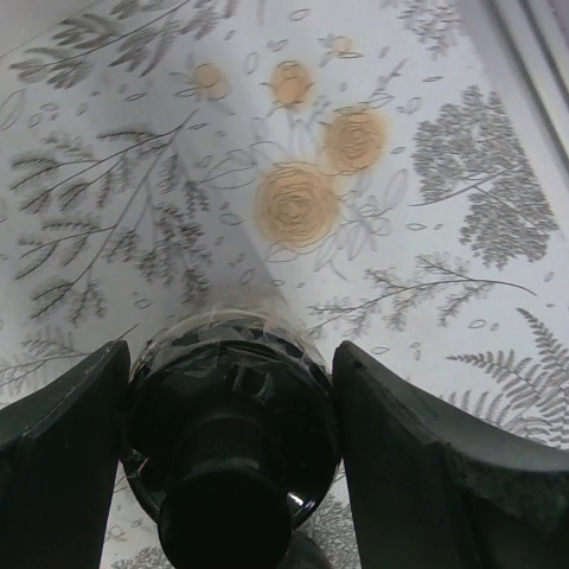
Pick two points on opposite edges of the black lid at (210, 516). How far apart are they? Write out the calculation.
True size ≈ 2.6 cm
Edges: (160, 516), (291, 516)
Apparent size = 291 − 160 = 131 px
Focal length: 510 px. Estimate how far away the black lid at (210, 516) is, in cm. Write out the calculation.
Distance from the camera = focal length × true size ÷ apparent size = 510 × 2.6 ÷ 131 = 10.1 cm
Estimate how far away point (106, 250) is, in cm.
23.5
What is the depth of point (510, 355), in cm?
25.9
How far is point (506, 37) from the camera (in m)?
0.248
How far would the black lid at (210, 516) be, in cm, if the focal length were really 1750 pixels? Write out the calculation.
Distance from the camera = focal length × true size ÷ apparent size = 1750 × 2.6 ÷ 131 = 34.7 cm
